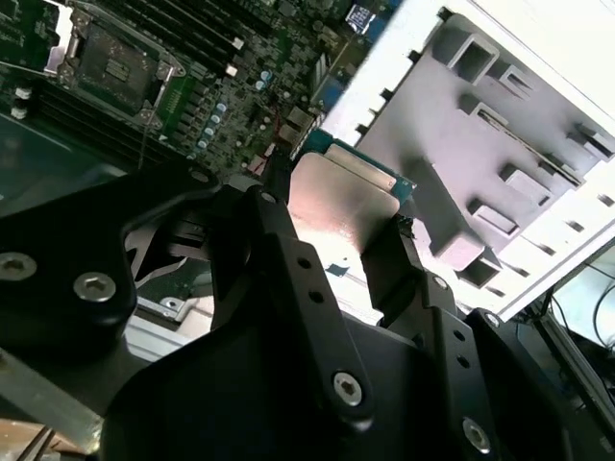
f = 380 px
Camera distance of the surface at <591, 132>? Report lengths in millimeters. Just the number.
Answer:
349
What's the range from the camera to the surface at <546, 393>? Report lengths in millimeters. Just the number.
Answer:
89
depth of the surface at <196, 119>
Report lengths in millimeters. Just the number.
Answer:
351
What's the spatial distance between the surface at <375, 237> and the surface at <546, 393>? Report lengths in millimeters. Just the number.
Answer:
79
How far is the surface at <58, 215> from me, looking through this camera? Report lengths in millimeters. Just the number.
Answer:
73
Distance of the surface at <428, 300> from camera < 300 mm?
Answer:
Yes.
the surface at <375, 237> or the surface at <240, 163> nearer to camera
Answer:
surface at <375, 237>
